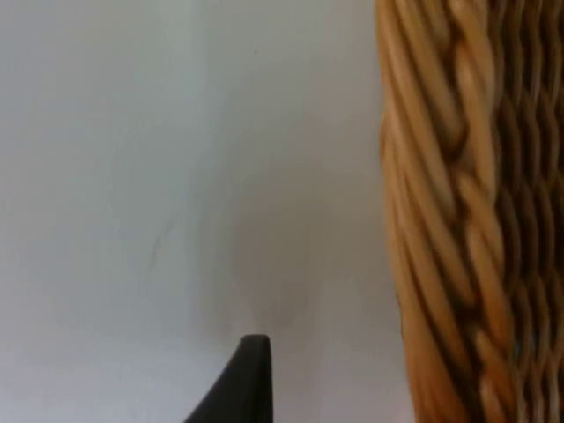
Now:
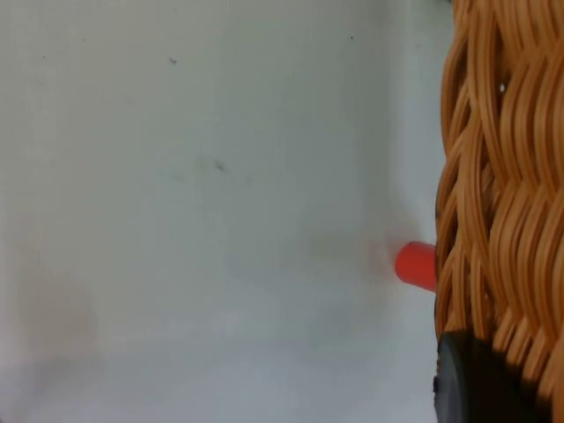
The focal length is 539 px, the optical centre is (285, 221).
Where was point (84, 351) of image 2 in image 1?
out of view
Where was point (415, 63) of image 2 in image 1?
out of view
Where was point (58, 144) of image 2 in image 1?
out of view
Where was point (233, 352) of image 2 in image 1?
out of view
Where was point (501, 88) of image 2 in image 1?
moved
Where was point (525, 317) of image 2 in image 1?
moved
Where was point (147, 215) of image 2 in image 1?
out of view
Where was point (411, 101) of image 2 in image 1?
out of view
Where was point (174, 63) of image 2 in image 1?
out of view
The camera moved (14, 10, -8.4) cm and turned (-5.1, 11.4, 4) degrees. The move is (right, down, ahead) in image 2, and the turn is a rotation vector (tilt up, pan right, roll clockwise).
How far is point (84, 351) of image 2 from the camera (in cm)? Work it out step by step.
In image 1: out of view, so can't triangulate
Depth by eye ~ 27.8 cm
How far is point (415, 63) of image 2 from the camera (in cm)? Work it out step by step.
In image 1: out of view, so can't triangulate
Depth by eye ~ 34.9 cm
